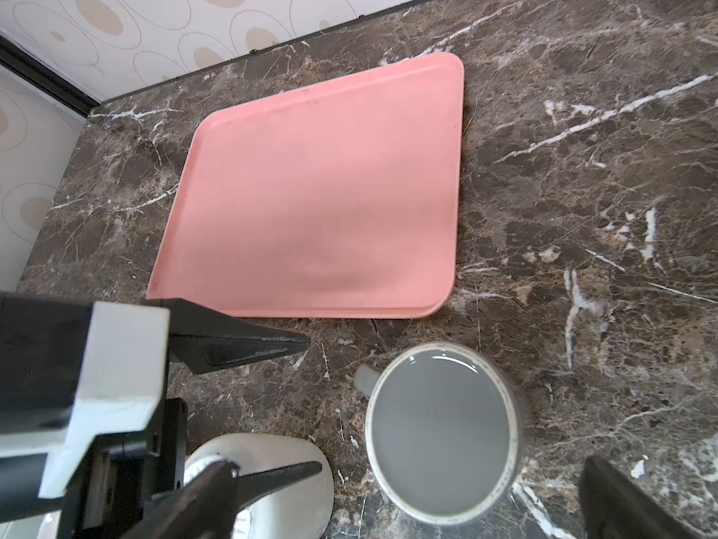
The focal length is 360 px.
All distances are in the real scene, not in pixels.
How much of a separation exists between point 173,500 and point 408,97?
38.5 cm

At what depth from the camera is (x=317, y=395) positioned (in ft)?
1.081

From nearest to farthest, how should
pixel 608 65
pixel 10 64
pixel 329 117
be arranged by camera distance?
pixel 608 65 → pixel 329 117 → pixel 10 64

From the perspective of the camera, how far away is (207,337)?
0.666 feet

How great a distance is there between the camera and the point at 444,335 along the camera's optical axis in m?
0.289

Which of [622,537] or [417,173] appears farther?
[417,173]

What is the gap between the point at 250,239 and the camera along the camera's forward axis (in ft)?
1.409

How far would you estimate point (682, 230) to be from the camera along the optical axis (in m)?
0.227

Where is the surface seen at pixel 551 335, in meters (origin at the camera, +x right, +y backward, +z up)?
(0.145, -0.249, -0.046)

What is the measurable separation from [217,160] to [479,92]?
1.134 feet

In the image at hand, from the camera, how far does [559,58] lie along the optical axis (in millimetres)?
317

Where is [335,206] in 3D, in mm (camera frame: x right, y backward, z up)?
(-21, -385, 62)

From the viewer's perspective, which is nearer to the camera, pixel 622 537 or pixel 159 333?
pixel 622 537

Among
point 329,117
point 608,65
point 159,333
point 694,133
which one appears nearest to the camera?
point 159,333

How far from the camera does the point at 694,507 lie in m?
0.183

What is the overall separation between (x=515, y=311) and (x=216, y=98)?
0.519 m

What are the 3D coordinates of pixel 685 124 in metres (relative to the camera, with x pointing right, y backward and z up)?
(0.255, -0.246, 0.106)

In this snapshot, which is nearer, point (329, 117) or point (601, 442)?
point (601, 442)

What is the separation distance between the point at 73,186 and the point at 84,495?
0.675m

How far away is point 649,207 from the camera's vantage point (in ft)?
0.794

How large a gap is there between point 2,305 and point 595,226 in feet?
1.043

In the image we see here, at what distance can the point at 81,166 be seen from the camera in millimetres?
694

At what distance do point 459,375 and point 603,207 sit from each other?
7.67 inches
